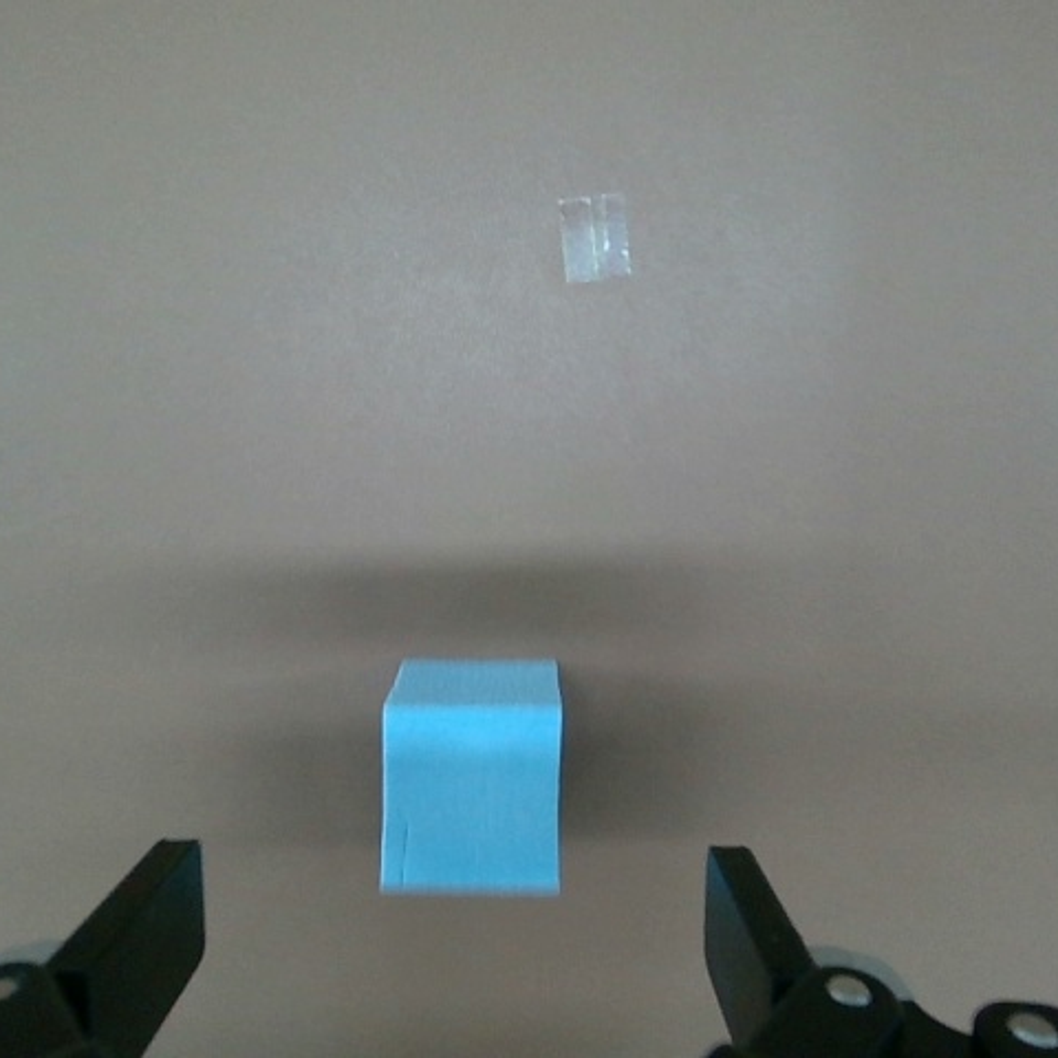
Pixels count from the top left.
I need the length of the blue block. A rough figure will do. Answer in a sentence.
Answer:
The object referred to as the blue block is roughly 8 centimetres long.
